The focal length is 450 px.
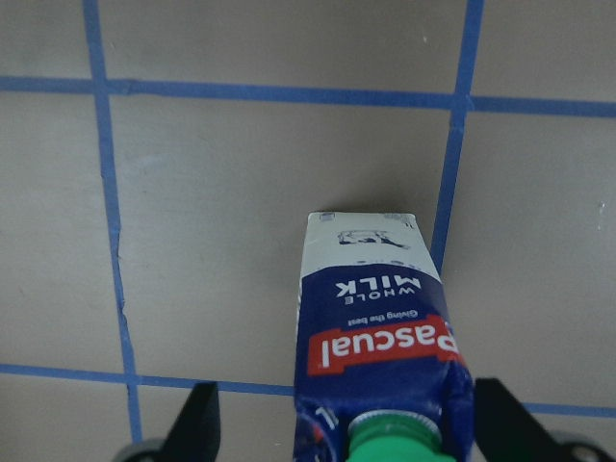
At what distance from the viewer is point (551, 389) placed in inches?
14.11

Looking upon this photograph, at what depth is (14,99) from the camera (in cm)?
30.2

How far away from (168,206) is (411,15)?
0.204 m

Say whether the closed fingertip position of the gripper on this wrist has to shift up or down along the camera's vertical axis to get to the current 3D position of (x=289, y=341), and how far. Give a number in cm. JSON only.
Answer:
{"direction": "down", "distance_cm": 3.0}

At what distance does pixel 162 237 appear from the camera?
0.331 meters

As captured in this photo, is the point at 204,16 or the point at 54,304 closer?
the point at 204,16

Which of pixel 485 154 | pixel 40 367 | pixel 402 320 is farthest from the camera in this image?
pixel 40 367

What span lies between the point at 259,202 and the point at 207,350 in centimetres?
13.5

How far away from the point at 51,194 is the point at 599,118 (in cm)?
37.7

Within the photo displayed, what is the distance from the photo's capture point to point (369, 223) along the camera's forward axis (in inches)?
11.08

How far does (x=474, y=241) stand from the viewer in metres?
0.318

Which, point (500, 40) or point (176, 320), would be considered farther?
point (176, 320)

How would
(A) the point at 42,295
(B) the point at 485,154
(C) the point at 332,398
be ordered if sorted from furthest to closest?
1. (A) the point at 42,295
2. (B) the point at 485,154
3. (C) the point at 332,398

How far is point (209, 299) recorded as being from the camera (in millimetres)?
347

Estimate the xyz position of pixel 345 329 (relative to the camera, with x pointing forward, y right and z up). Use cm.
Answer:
(17.0, 1.3, -3.8)

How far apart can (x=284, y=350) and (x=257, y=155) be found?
0.520 ft

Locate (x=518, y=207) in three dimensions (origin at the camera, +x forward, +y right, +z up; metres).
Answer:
(0.307, 0.143, 0.016)

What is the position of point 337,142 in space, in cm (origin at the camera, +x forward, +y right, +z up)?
(29.9, 1.8, 5.9)

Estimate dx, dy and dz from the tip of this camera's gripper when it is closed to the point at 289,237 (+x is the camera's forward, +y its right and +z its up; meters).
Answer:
(0.165, -0.027, 0.053)

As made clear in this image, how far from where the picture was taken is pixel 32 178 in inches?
12.64

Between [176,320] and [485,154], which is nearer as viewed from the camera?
[485,154]

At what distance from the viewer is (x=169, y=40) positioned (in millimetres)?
283

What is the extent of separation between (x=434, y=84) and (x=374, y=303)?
16.7 cm

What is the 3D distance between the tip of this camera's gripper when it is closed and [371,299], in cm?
4.0

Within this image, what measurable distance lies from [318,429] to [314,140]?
0.652 feet

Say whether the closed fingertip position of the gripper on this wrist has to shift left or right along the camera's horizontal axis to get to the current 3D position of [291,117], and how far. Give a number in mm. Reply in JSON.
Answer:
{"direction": "left", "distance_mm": 24}

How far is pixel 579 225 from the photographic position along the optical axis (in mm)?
309
